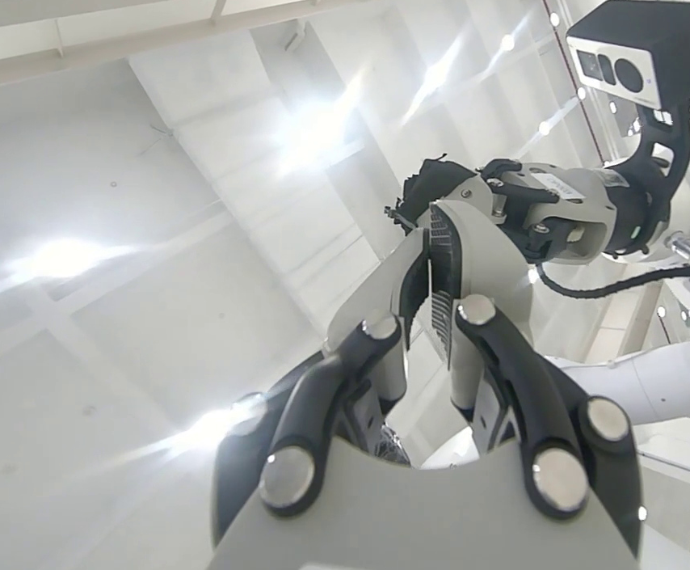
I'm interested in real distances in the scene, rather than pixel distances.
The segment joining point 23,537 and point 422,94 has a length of 740.4 centimetres.
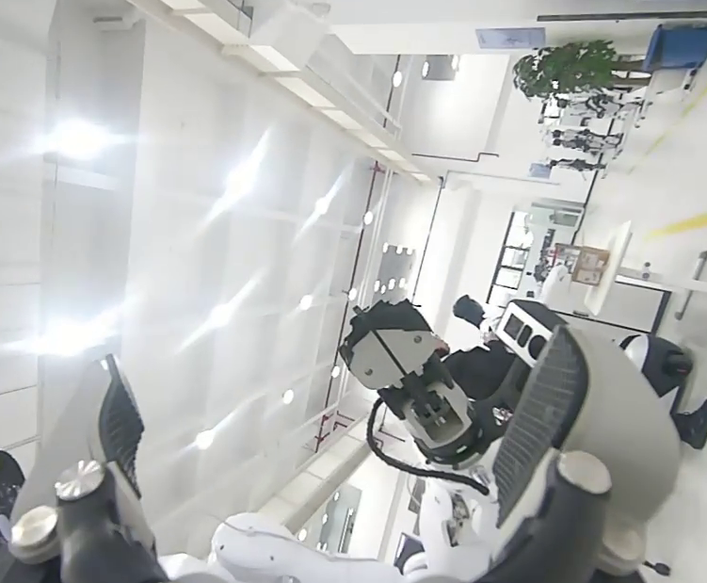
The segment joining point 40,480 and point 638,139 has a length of 708.3 centimetres.
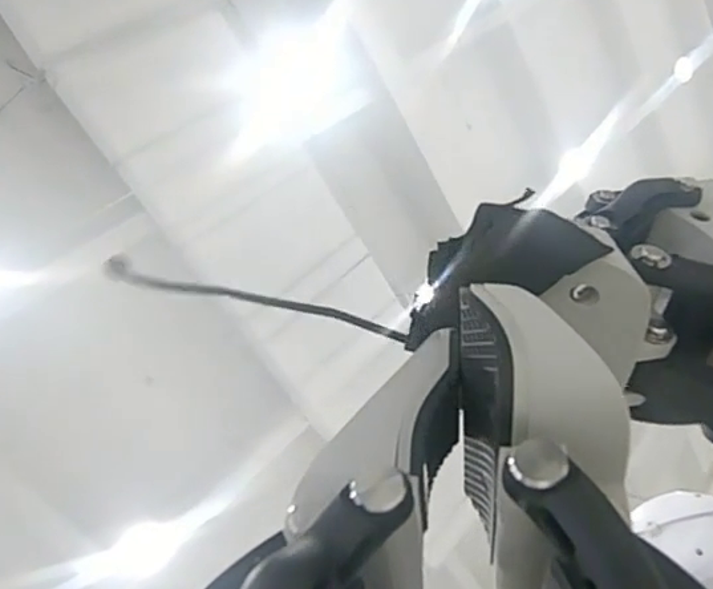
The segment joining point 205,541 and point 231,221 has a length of 292.2 centimetres.
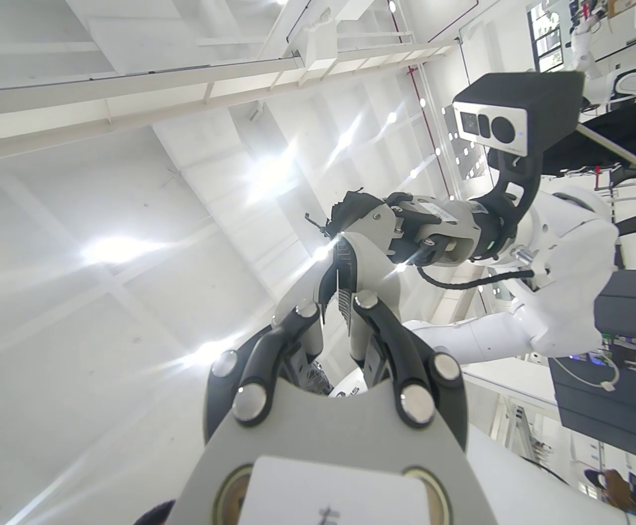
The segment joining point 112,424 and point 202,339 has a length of 170.0 centimetres.
